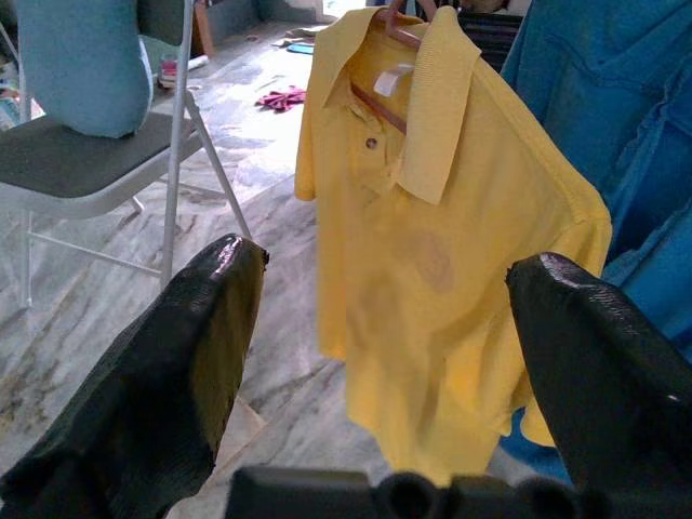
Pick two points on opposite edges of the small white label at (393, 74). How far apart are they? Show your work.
Actual span ~ 3.1 cm
Endpoints: (378, 93), (403, 64)
Span in pixels = sqrt((403 - 378)**2 + (93 - 64)**2) = 38 px
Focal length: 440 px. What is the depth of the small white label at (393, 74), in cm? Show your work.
Depth = focal length * actual span / span in pixels = 440 * 3.1 / 38 = 35.9 cm
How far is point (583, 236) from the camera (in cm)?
24.7
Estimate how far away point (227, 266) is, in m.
0.082
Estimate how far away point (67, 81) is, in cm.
84.5
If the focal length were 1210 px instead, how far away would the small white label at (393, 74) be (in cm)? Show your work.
Depth = focal length * actual span / span in pixels = 1210 * 3.1 / 38 = 98.7 cm
